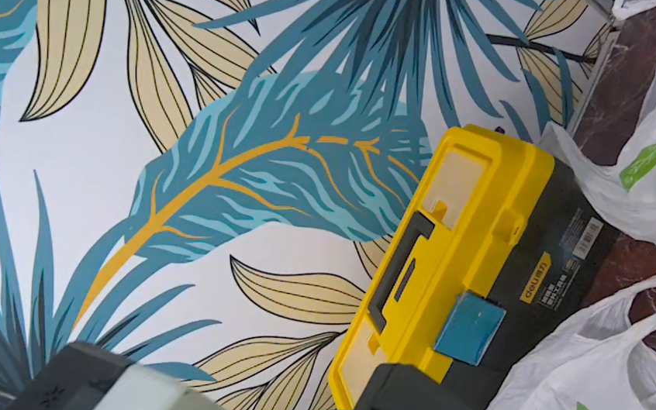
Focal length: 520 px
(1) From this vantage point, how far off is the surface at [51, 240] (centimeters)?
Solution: 62.6
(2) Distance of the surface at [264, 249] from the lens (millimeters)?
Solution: 682
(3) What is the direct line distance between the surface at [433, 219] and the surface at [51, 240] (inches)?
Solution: 16.1
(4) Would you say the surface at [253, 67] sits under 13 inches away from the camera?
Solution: No
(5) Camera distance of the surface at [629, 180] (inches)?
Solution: 16.9
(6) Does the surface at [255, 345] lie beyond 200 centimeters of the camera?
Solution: No
